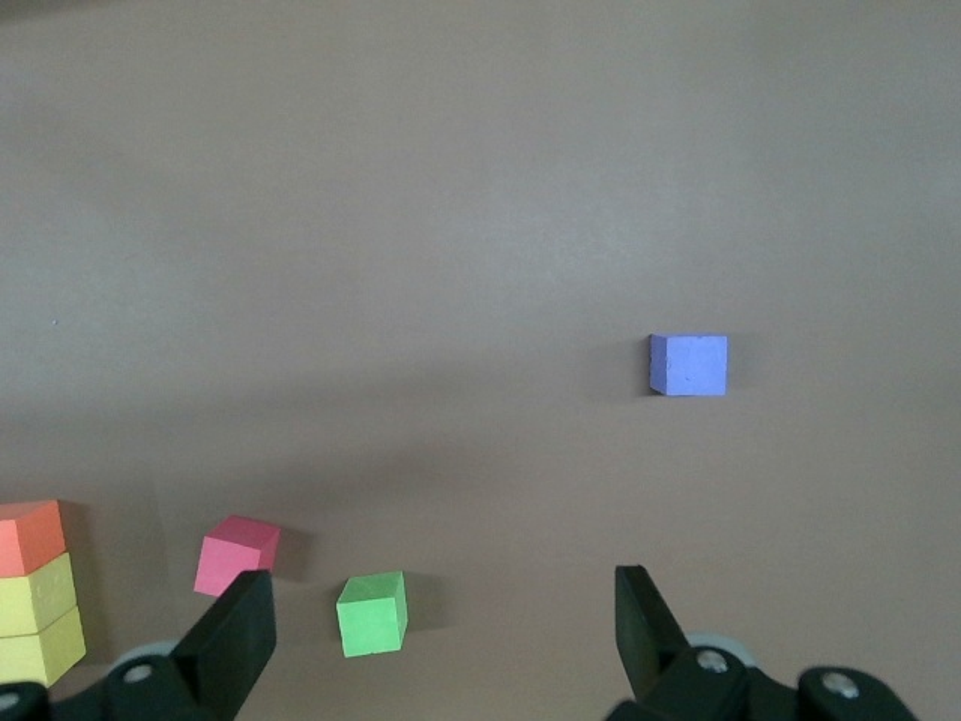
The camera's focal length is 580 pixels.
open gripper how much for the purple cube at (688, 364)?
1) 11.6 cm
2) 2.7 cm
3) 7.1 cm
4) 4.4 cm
3
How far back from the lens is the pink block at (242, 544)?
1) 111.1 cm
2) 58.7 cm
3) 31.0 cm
2
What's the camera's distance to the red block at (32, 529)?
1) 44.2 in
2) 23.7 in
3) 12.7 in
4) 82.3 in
2
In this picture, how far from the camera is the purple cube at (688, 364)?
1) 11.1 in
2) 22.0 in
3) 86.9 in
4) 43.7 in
2
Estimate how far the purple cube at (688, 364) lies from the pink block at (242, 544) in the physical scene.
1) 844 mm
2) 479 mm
2
